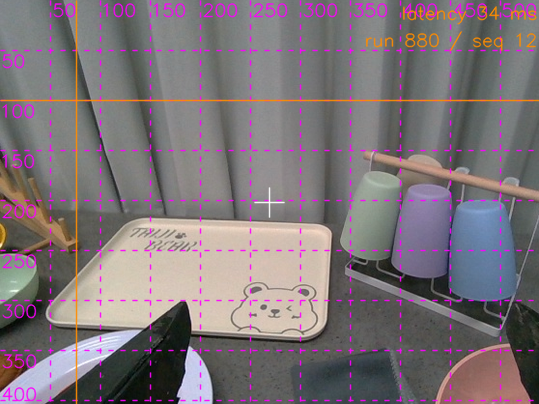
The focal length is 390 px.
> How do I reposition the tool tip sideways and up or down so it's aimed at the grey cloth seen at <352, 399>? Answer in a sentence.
Move 0.037 metres to the right and 0.288 metres down to align with the grey cloth seen at <352, 399>.
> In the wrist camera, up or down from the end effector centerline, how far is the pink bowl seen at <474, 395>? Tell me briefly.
Shift 0.240 metres down to line up.
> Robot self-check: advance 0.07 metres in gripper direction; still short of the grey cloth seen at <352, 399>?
Yes.
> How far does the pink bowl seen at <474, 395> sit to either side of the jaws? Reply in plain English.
0.142 metres to the right to line up with the pink bowl seen at <474, 395>.
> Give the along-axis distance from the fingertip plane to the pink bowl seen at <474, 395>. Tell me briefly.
0.149 metres forward.
